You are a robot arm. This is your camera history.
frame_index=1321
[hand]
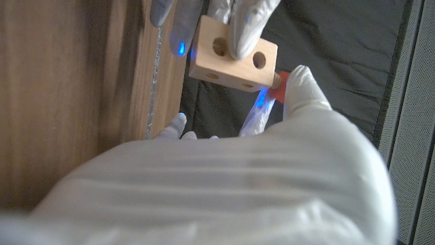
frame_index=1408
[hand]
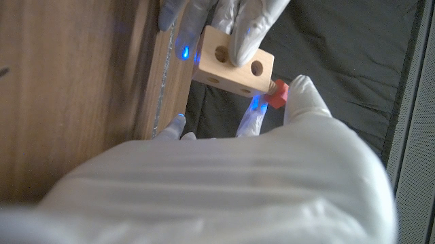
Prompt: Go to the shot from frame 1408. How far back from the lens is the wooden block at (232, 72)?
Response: Approx. 11.1 centimetres.

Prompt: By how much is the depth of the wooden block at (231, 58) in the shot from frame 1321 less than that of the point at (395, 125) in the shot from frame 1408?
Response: 49.8 centimetres.

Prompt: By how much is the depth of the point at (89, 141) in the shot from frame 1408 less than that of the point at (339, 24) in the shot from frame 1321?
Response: 45.9 centimetres.

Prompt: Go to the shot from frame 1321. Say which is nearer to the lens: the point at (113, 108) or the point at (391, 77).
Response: The point at (113, 108).

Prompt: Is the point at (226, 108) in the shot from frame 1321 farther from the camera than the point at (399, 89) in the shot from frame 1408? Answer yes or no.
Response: No.

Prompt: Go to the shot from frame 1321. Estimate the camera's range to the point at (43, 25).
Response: Approx. 7.7 centimetres.

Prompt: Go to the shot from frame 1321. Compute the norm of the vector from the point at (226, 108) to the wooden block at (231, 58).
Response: Approx. 41.9 centimetres.

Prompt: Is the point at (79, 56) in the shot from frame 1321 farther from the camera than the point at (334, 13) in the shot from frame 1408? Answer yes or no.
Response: No.

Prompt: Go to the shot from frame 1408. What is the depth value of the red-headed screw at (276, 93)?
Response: Approx. 13.3 centimetres.

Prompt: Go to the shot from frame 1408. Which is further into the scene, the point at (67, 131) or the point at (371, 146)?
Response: The point at (371, 146).

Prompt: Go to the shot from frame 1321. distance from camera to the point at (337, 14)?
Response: Approx. 57.2 centimetres.

